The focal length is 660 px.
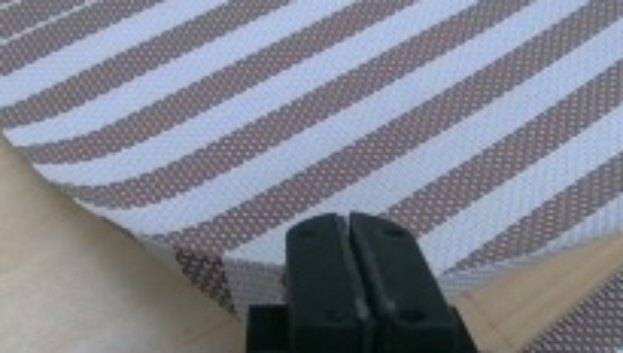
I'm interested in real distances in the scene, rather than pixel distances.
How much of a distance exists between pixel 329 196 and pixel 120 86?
7.0cm

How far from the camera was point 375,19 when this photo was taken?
215 mm

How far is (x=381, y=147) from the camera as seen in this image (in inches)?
7.46

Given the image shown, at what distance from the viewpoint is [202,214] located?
6.83 inches

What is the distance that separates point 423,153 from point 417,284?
0.104 m

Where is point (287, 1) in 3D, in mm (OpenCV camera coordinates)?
(-8, -56, 216)

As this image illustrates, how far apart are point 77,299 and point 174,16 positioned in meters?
0.096

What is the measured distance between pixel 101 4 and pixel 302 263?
5.78 inches

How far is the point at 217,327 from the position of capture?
15.8cm

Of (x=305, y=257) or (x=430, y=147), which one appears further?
(x=430, y=147)

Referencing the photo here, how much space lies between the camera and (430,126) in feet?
0.638

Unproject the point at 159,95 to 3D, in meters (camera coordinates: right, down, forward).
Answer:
(-0.044, -0.023, 0.193)

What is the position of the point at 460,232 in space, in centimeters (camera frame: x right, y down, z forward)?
(3.9, 1.5, 17.6)

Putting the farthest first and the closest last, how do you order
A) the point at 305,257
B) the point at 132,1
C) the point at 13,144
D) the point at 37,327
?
the point at 132,1
the point at 13,144
the point at 37,327
the point at 305,257

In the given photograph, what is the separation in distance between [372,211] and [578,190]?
0.193 ft

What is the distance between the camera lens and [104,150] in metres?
0.182

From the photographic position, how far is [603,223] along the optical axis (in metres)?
0.180

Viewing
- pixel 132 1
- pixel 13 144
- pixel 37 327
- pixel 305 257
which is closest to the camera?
pixel 305 257

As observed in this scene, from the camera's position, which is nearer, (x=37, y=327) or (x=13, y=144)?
(x=37, y=327)

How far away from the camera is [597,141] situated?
0.643ft

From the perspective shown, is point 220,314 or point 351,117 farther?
point 351,117

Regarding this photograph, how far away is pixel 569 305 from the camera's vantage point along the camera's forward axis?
6.62 inches

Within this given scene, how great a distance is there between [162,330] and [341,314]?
87mm
